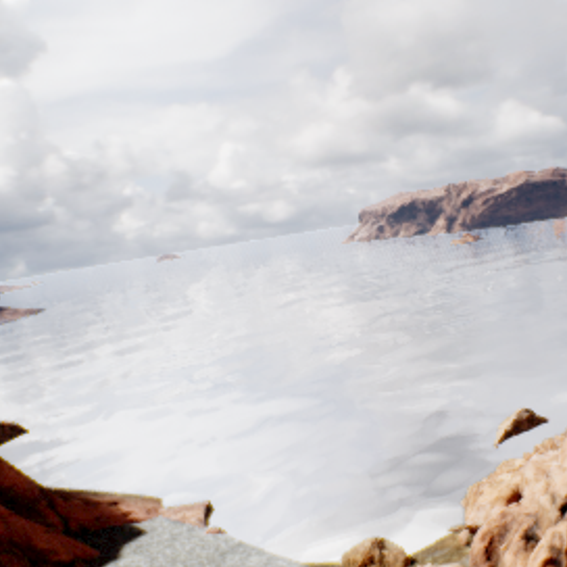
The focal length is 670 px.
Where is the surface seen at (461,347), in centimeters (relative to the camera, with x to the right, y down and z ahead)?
(1485, 529, 5351)

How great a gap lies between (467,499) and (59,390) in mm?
49800

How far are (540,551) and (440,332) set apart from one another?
4558 cm

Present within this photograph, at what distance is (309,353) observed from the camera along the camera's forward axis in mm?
61803

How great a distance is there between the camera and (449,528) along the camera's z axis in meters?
24.7

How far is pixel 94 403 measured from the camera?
56.8 m

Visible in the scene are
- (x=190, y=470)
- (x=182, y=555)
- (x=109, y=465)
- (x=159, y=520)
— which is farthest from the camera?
(x=109, y=465)

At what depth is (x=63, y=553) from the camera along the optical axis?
910 inches

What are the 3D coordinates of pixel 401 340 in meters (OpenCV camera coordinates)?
(11.02, 5.32, 60.05)

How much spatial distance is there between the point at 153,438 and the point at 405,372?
18512 mm

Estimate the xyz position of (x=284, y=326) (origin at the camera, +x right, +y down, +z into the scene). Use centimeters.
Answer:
(52, 524, 8009)

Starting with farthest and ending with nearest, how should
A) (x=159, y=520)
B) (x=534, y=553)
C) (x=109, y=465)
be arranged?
(x=109, y=465) > (x=159, y=520) > (x=534, y=553)

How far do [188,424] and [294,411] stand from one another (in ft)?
24.2

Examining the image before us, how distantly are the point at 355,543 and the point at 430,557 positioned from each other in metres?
3.52

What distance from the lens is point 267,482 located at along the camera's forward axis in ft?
107

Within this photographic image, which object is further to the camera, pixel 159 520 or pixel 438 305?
pixel 438 305

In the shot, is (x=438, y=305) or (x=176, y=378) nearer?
(x=176, y=378)

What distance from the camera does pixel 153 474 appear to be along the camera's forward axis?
37.0 m

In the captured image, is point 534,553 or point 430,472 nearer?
point 534,553

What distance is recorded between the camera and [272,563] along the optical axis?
79.6ft

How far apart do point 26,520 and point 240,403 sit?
24604mm

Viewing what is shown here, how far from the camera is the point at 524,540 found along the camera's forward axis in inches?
707

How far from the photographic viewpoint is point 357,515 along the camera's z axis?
89.3 feet
